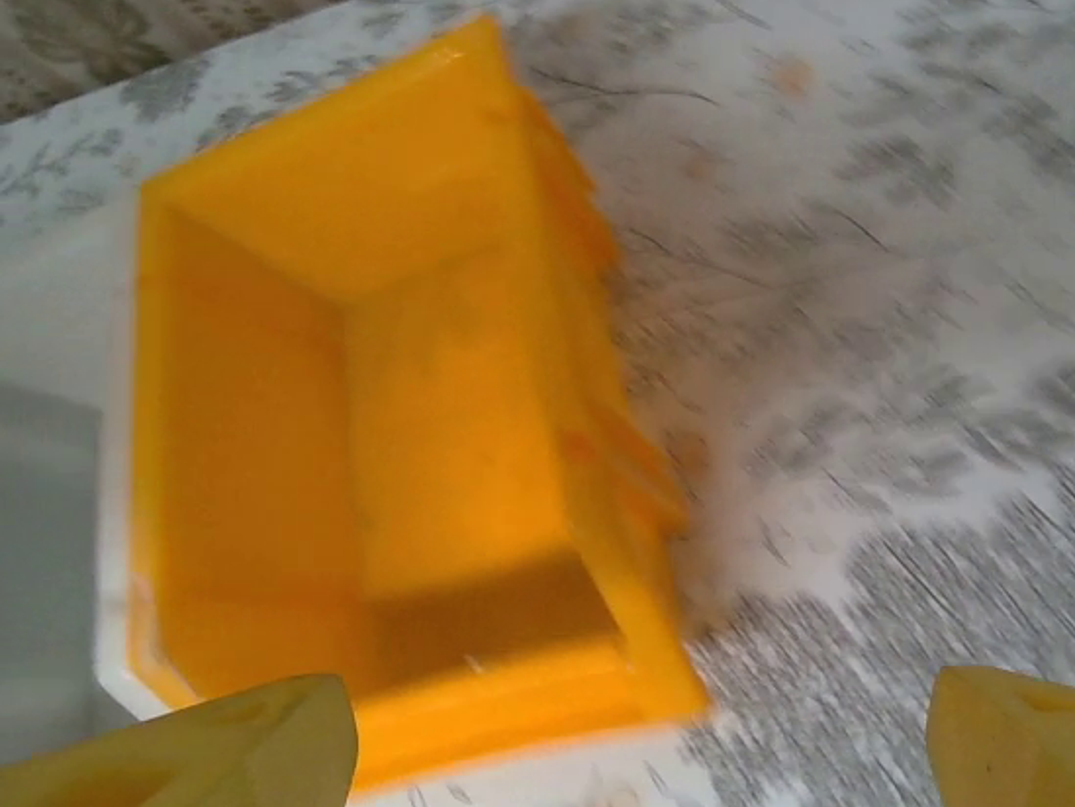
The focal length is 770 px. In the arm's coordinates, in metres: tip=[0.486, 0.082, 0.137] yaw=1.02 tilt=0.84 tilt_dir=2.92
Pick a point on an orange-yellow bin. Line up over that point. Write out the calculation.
Orange-yellow bin: at (402, 492)
Going straight down, the gripper lands at: (793, 695)
Gap right in the image ~ -0.122 m
Gap up in the image ~ 0.066 m
Image right, in the arm's axes = (cos(yaw), sin(yaw)) = (cos(1.02), sin(1.02)) = (0.523, 0.852)
Image up, in the arm's axes = (-sin(yaw), cos(yaw)) = (-0.852, 0.523)
Move = gap right * image right + gap up * image up = -0.122 * (0.523, 0.852) + 0.066 * (-0.852, 0.523) = (-0.120, -0.069) m
Goal = tip + move = (0.486, 0.082) + (-0.120, -0.069) = (0.366, 0.013) m
Distance to move = sqrt((-0.120)**2 + (-0.069)**2) = 0.138 m
Lined up to begin with (within 0.02 m)? 0.138 >= 0.02, so no
